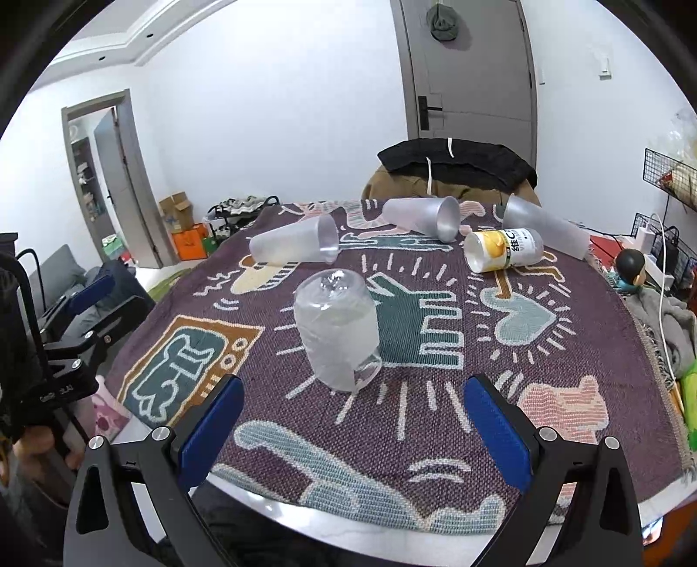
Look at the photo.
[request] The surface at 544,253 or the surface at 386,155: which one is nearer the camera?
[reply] surface at 544,253
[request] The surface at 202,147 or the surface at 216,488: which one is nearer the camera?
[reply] surface at 216,488
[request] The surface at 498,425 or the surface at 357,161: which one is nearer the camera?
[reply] surface at 498,425
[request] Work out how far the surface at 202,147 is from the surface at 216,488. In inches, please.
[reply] 98.1
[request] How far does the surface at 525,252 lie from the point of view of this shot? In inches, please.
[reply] 13.5
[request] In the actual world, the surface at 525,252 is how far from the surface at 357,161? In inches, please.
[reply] 63.7
